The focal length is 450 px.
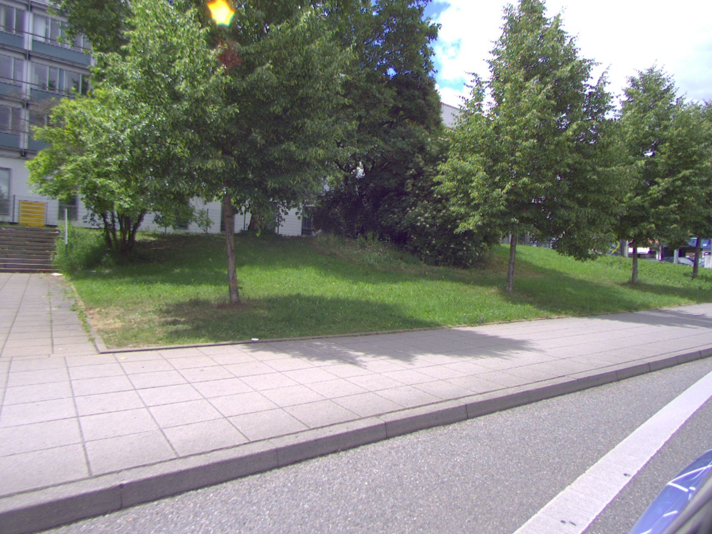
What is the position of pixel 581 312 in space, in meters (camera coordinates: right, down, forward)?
(5.77, 1.11, 11.96)

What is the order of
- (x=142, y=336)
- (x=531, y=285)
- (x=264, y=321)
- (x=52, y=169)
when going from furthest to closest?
(x=531, y=285)
(x=52, y=169)
(x=264, y=321)
(x=142, y=336)

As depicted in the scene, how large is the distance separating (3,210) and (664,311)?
33932 millimetres

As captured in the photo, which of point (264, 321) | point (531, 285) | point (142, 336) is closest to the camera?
point (142, 336)

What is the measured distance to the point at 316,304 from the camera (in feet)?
30.6

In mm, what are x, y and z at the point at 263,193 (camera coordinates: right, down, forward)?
(-1694, -1297, 8036)

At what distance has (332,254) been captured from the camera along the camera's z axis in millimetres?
18169

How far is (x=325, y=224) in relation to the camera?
2412 cm

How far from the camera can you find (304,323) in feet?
25.4

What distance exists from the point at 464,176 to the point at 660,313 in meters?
6.52

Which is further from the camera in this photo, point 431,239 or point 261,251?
point 431,239

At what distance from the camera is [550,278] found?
18.7 metres

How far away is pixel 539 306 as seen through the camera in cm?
1188

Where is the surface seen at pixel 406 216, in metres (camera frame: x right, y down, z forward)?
(2.20, -2.15, 20.09)

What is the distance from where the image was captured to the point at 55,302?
8.78 metres

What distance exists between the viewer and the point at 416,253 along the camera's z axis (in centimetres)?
2054

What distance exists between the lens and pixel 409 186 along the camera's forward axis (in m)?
19.6

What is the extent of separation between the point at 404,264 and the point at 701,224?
16.8 meters

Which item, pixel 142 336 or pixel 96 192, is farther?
pixel 96 192

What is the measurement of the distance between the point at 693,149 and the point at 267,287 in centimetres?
1692

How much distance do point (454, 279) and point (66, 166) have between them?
12.3 m

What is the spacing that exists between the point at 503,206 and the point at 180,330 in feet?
29.7

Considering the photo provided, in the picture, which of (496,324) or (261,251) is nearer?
(496,324)
